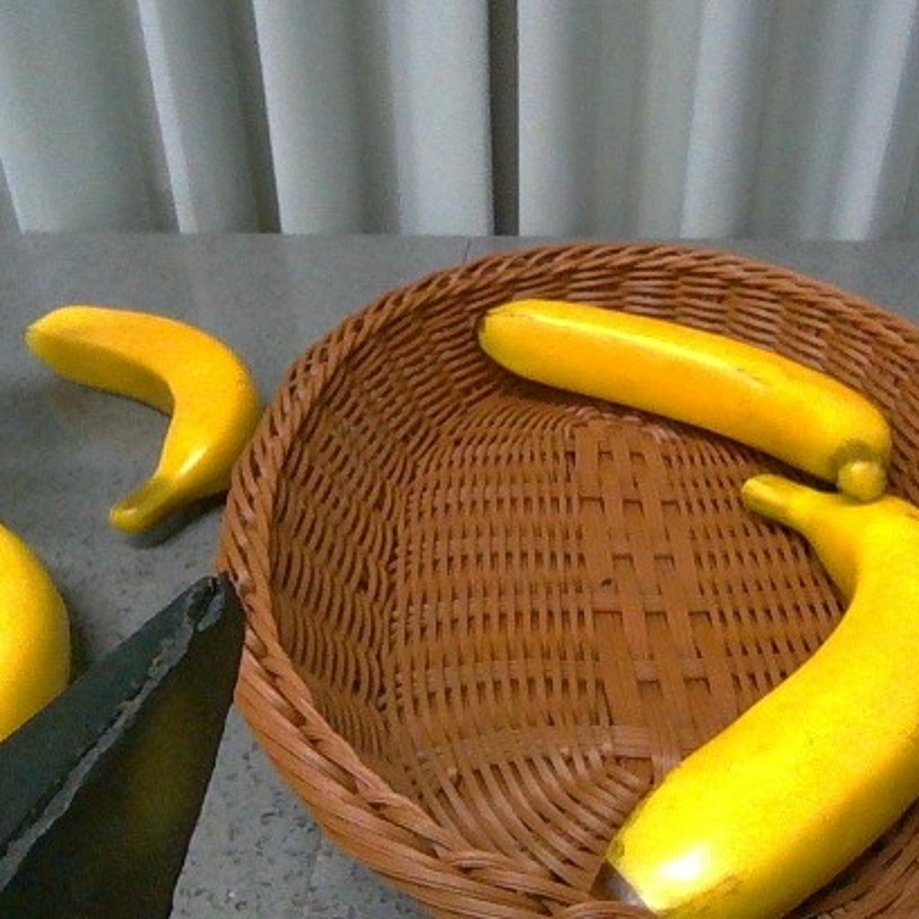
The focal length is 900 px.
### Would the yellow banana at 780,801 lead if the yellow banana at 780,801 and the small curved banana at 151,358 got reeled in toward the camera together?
yes

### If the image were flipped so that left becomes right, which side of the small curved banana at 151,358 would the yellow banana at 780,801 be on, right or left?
left

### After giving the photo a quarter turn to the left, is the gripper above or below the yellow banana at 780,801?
below

